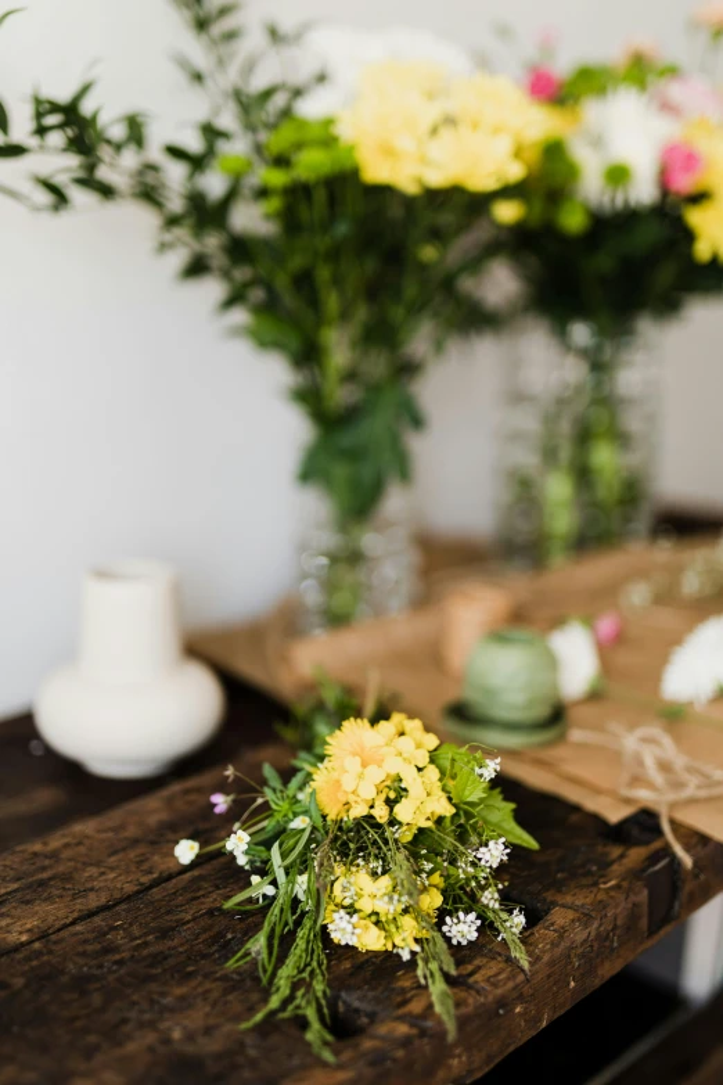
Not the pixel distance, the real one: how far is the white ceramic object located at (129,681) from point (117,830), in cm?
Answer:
Approximately 11.4 cm.
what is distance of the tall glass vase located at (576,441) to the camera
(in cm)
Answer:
Approximately 126.2 cm.
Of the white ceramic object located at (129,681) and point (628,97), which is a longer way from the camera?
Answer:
Point (628,97).
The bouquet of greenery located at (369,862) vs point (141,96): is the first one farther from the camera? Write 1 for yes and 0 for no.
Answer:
0
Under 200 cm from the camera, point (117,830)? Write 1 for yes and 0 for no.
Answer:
1
